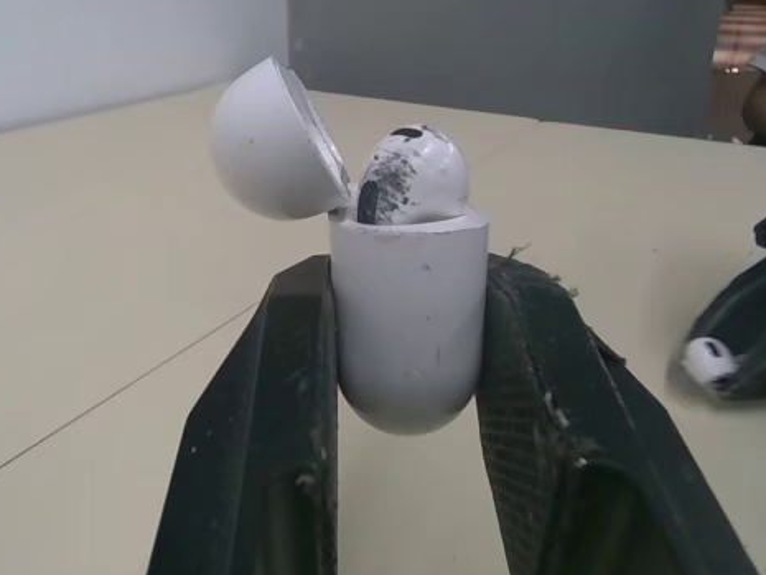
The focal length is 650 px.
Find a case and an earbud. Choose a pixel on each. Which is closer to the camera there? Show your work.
Case: pixel (411, 322), depth: about 7.5 cm
Earbud: pixel (710, 361), depth: about 22.9 cm
Compare the depths: 7.5 < 22.9
Closer: case
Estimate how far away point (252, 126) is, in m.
0.077
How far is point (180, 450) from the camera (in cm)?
6.2
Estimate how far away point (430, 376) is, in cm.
7.7
